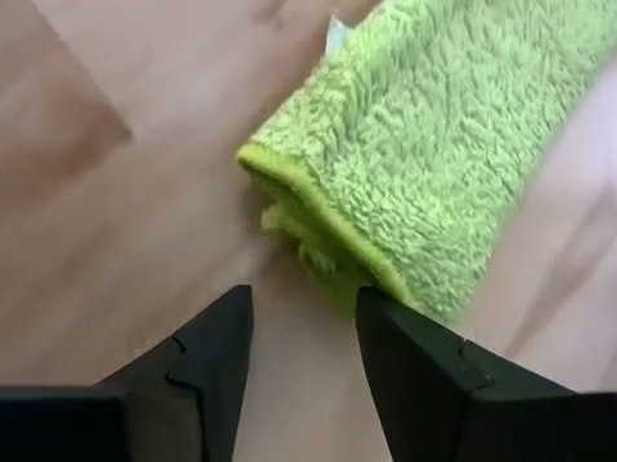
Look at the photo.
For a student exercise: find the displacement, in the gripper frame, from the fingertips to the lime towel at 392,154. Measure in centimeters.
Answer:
2.2 centimeters right; 3.8 centimeters up; 1.4 centimeters forward
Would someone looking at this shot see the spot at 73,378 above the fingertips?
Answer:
no
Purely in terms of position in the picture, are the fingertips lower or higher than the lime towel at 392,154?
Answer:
lower
